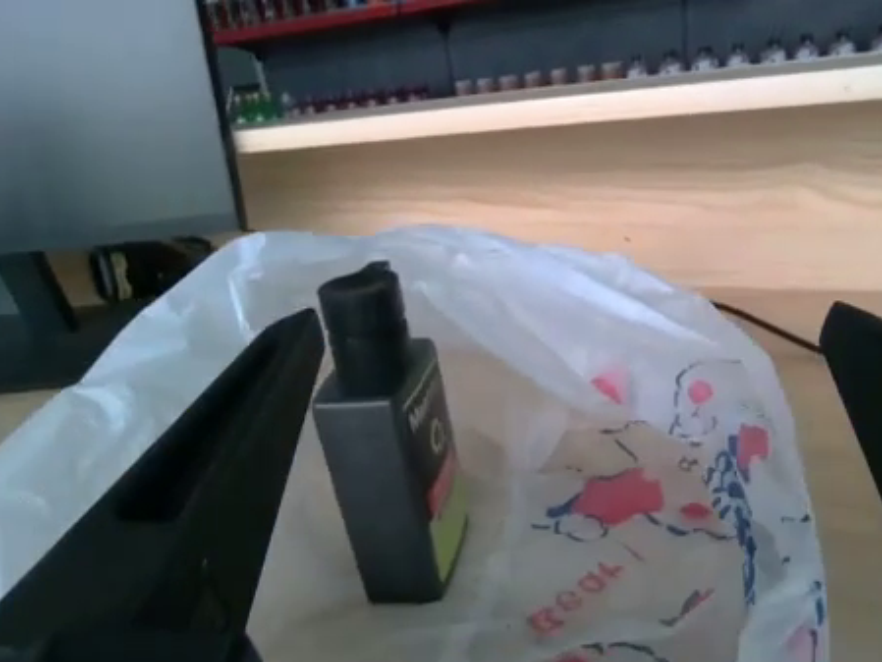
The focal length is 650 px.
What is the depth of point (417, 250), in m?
0.334
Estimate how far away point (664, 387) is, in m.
0.303
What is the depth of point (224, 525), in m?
0.080
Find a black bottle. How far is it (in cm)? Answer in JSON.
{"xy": [382, 413], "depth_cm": 23.7}
